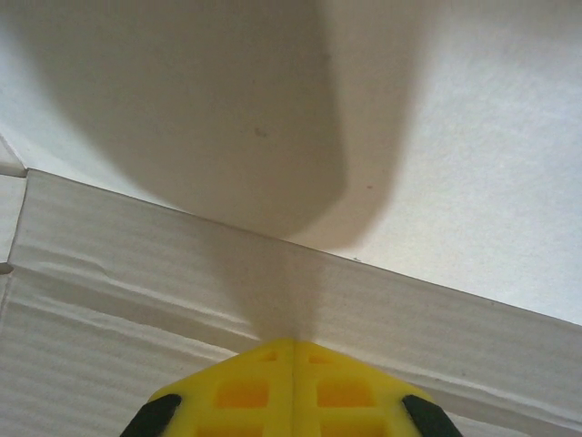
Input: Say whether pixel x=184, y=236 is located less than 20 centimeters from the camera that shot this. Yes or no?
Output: yes
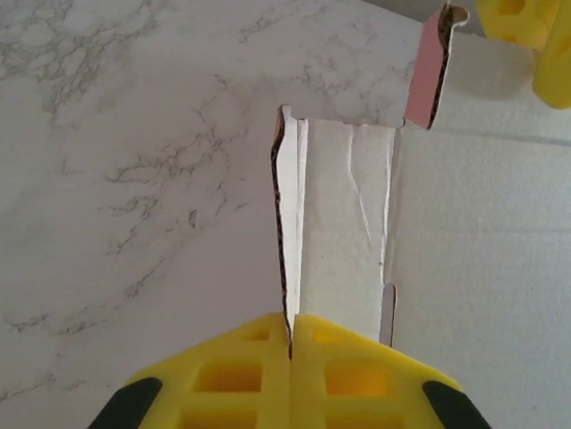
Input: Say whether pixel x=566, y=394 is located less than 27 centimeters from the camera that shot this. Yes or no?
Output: yes
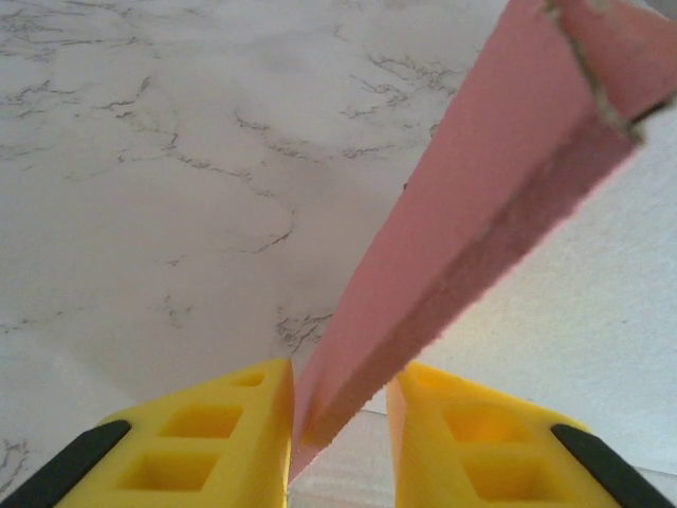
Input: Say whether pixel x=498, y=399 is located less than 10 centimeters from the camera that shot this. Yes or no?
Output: yes
